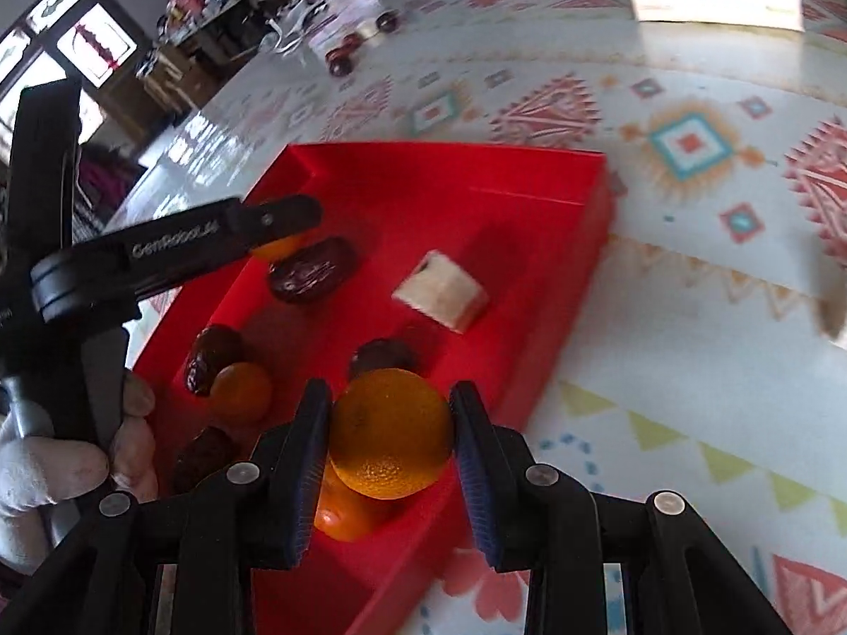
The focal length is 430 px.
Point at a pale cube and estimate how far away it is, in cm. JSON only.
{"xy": [441, 294], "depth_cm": 16.7}
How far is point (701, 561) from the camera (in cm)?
4.7
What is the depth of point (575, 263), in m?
0.150
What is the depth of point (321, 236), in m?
0.279
